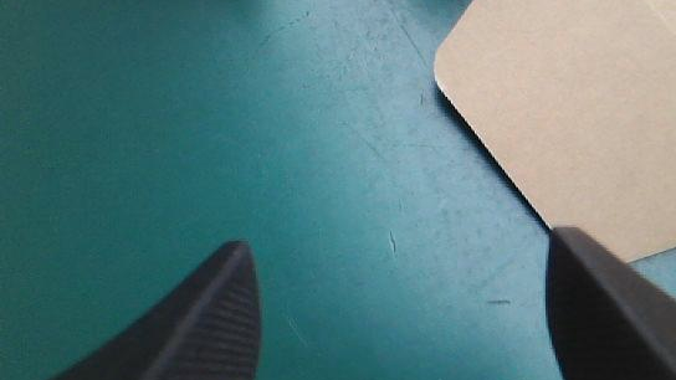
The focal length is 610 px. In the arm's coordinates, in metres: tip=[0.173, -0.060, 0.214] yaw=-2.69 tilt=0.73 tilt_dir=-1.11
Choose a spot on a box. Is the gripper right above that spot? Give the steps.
Box: at (646, 88)
Spot straight below the gripper: (404, 318)
Gap right in the picture ≈ 0.115 m
Gap up in the picture ≈ 0.098 m
Picture right, in the arm's axes = (cos(yaw), sin(yaw)) = (cos(-2.69), sin(-2.69)) = (-0.900, -0.436)
Picture up, in the arm's axes = (-sin(yaw), cos(yaw)) = (0.436, -0.900)
Move = gap right · picture right + gap up · picture up = 0.115 · (-0.900, -0.436) + 0.098 · (0.436, -0.900) = (-0.061, -0.138) m
Target = tip + move = (0.173, -0.060) + (-0.061, -0.138) = (0.112, -0.198) m
Distance to move = √((-0.061)² + (-0.138)²) = 0.151 m
Lined up (within 0.02 m)? 0.151 ≥ 0.02, so no
